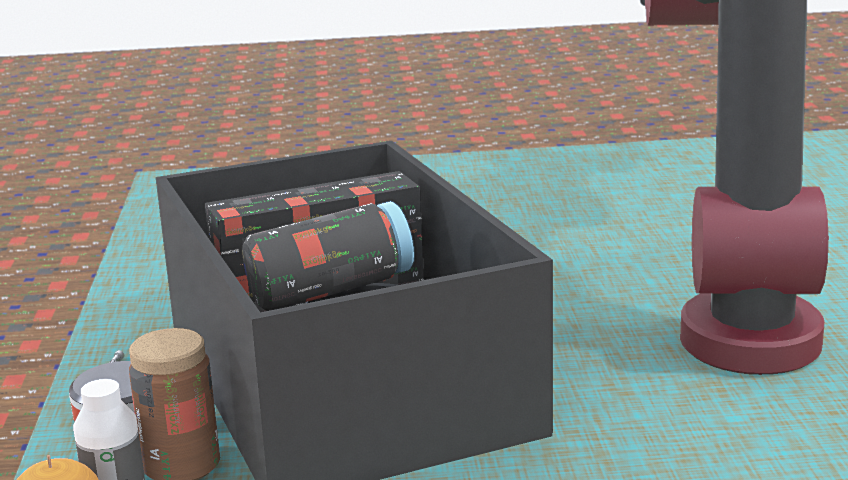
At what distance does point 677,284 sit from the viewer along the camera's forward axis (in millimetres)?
1423

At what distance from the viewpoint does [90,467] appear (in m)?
1.025

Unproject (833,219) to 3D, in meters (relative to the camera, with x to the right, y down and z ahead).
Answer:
(0.512, -0.026, 1.589)

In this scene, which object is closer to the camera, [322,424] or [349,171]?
[322,424]

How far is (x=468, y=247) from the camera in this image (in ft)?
3.976

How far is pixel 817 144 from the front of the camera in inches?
73.59

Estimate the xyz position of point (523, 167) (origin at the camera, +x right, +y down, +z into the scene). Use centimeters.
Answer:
(14.3, -10.4, 182.1)

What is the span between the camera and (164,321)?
138.1 centimetres

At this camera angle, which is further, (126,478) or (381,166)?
(381,166)

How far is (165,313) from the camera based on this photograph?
4.595 feet

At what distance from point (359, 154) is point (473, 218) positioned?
23.1 centimetres

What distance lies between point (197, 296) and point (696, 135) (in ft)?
10.177

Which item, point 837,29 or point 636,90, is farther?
point 837,29

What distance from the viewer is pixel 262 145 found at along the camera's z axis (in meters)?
4.141

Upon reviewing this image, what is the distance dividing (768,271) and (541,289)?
0.258m

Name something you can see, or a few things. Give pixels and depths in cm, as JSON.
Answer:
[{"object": "jar", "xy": [327, 255], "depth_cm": 110.7}]

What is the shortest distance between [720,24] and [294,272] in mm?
471

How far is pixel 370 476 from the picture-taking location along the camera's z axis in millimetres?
1068
